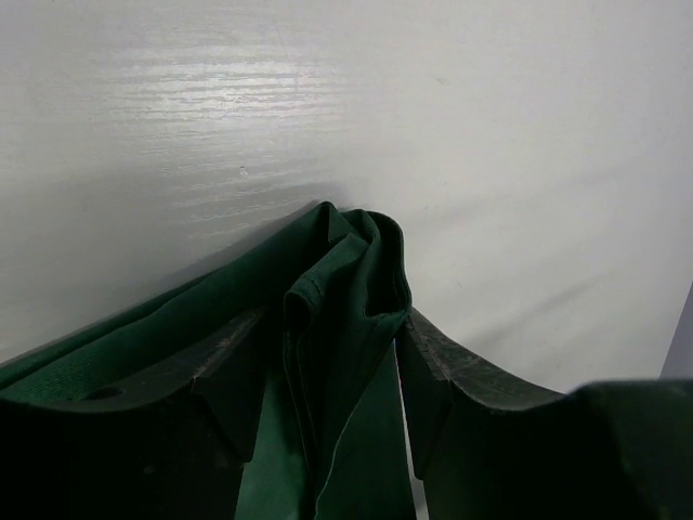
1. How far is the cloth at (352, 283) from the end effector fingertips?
Estimated at 1.5 cm.
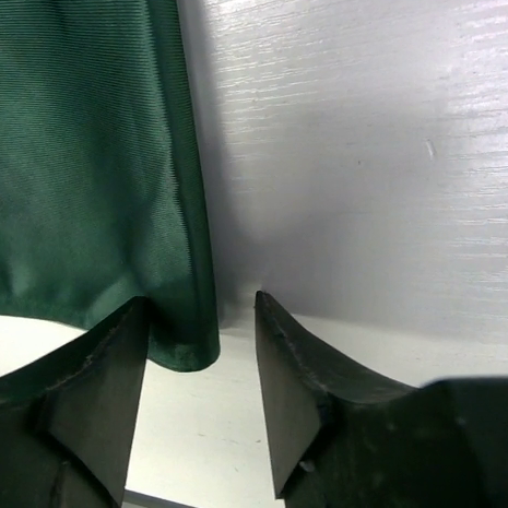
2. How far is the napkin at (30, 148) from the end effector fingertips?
Estimated at 7.9 cm.
